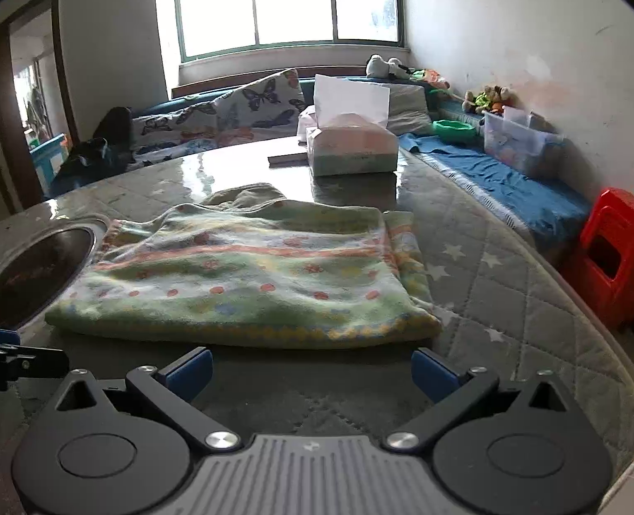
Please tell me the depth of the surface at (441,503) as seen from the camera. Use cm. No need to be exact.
3 cm
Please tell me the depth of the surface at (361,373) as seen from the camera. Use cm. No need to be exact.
18 cm
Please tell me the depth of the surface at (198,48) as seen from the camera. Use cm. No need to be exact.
222 cm
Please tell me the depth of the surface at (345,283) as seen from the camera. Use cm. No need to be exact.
23 cm
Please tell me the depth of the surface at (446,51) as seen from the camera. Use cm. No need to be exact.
192 cm
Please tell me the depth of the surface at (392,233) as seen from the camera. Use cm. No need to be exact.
28 cm
